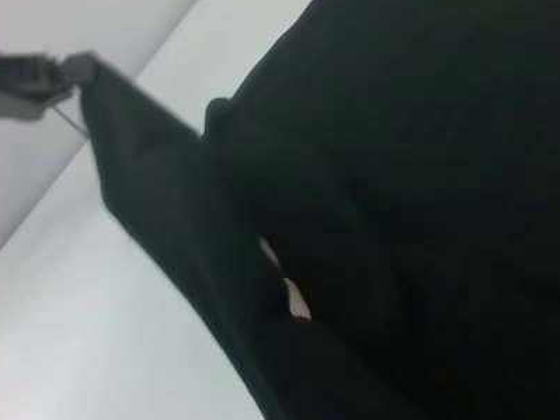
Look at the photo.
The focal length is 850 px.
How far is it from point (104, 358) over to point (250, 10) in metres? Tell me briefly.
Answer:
Around 0.373 metres.
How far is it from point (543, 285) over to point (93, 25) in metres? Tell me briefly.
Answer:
Around 0.662 metres.
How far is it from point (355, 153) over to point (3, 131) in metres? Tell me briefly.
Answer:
Around 0.484 metres.
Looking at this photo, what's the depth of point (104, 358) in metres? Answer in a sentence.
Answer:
It's about 0.552 metres away.
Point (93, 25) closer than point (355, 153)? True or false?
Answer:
false
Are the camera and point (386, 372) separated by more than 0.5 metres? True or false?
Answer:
false
